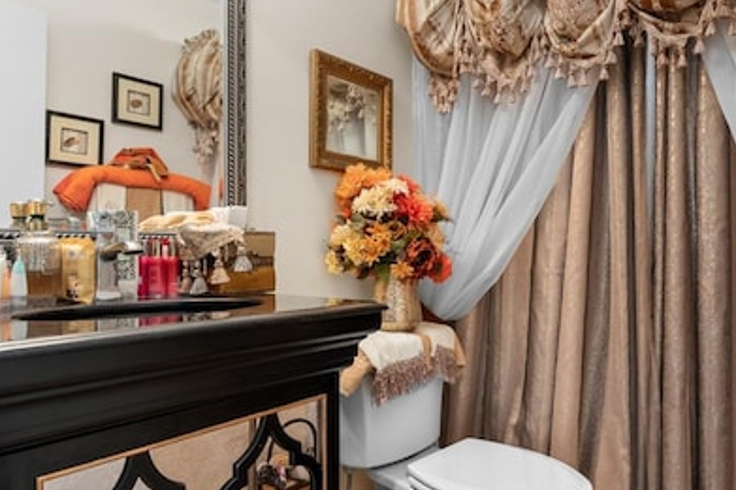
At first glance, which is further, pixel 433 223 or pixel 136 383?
pixel 433 223

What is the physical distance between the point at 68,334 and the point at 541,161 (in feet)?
4.76

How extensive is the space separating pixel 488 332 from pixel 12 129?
151cm

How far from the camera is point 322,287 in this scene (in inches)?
77.0

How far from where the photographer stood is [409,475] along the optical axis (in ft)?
5.38

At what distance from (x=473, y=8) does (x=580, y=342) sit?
3.77ft

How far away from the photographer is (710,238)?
155cm

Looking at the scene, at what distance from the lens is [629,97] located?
5.77ft

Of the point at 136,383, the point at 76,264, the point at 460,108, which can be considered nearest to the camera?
the point at 136,383

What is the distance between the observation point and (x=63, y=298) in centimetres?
127

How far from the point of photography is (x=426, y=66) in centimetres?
214

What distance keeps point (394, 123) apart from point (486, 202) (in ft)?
1.58

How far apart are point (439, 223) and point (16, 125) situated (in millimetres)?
1176

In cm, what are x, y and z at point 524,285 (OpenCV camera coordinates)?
(55, 14, 196)

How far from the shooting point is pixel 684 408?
1577 millimetres

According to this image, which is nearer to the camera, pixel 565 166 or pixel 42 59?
pixel 42 59

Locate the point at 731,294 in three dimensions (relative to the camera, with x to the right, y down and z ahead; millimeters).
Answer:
(1064, 146, 1555)

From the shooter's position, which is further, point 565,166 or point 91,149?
point 565,166

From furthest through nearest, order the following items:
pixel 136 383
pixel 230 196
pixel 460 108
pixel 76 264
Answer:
pixel 460 108 > pixel 230 196 > pixel 76 264 > pixel 136 383

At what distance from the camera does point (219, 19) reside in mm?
1685

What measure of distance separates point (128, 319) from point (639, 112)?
1.52m

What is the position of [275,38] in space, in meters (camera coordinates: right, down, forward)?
(-0.26, -0.62, 1.82)

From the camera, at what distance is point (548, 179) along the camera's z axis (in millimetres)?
1839
